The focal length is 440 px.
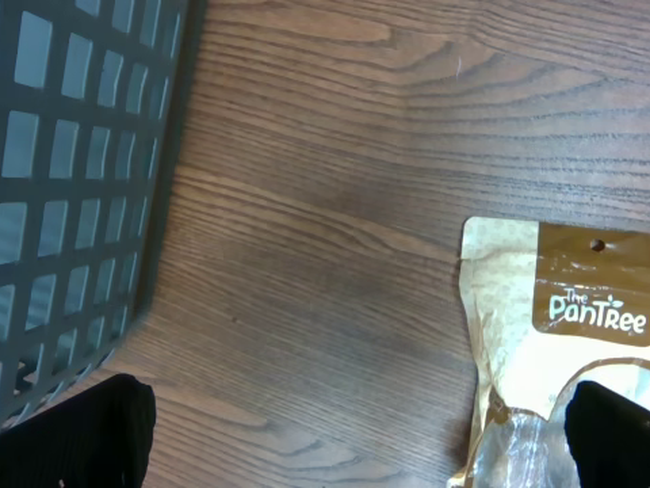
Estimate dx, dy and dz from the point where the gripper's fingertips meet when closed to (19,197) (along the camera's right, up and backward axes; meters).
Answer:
(-0.130, 0.053, -0.091)

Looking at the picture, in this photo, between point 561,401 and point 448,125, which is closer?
point 561,401

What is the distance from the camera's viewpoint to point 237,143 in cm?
31.0

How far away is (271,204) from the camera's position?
308mm

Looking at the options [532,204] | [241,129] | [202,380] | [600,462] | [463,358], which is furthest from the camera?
[202,380]

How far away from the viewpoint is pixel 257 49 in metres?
0.300

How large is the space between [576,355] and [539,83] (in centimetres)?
16.2

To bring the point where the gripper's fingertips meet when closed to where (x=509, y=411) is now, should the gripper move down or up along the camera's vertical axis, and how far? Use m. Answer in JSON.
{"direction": "down", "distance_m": 0.061}

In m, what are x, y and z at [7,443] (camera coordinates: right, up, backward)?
(-0.046, -0.029, -0.066)

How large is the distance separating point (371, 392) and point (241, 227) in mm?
147

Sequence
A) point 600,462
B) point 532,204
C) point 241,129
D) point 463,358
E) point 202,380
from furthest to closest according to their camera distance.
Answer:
point 202,380 > point 241,129 > point 463,358 > point 532,204 > point 600,462

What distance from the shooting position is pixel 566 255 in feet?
0.810

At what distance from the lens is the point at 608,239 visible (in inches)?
9.70

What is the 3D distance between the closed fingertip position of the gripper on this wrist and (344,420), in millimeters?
235

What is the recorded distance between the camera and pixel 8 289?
19.4 cm

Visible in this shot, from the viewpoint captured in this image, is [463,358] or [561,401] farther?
[463,358]

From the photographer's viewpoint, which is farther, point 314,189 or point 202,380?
point 202,380

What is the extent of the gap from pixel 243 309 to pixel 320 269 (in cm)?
6.6

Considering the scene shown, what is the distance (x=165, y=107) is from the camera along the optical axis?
10.73 inches

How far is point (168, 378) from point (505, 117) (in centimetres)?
30.5

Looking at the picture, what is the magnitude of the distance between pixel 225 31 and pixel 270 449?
30.0 cm

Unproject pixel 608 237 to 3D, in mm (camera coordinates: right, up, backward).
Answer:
(167, 4, -247)

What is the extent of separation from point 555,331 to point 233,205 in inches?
8.77

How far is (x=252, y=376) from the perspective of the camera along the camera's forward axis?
327mm

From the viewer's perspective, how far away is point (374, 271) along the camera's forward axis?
29.4cm

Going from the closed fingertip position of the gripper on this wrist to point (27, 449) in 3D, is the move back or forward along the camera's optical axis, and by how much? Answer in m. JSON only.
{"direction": "back", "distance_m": 0.028}

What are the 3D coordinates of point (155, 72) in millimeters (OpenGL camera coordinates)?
(-95, 96, -252)
